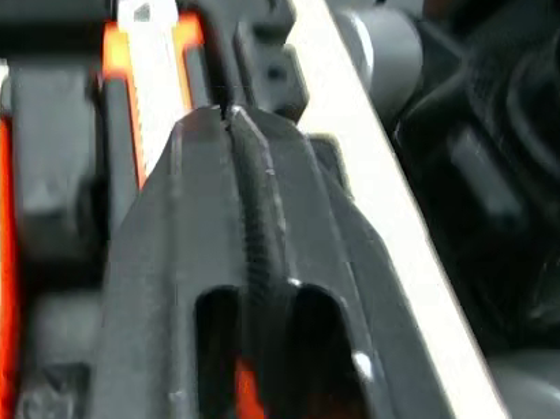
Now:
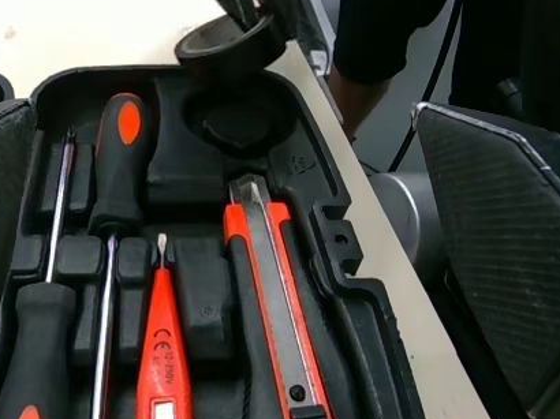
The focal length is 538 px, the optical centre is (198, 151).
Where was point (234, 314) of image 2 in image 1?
[97, 193]
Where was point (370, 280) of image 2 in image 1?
[317, 137]
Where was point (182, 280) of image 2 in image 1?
[21, 138]
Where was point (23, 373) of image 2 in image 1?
out of view
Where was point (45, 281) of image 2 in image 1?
out of view
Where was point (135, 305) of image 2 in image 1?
out of view
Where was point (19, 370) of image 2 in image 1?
out of view
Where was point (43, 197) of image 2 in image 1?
out of view
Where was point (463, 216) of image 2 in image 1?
on the gripper
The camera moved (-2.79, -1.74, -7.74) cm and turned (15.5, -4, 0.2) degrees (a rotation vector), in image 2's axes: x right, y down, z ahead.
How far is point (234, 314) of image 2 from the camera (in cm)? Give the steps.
Match in image 1: (97, 193)
Lens distortion: small
With the camera's turn undone = (97, 193) rotated by (-15.5, 4, -0.2) degrees = (131, 345)
Disparity in x = 131 - 234 = -103 px
Pixels from centre = 131 - 198 = -67 px
Depth = (focal length * move right - pixels from centre * move ahead) / disparity = (538 * (-2.79) - (-67) * (-7.74)) / (-103) = (-1501.02 - 518.58) / (-103) = -2019.6 / (-103) = 19.6 cm
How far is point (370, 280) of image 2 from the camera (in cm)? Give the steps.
Match in image 1: (317, 137)
Lens distortion: small
With the camera's turn undone = (317, 137) rotated by (-15.5, 4, -0.2) degrees = (362, 286)
Disparity in x = 362 - 370 = -8 px, too small to triangulate
Depth by eye: about 20.1 cm
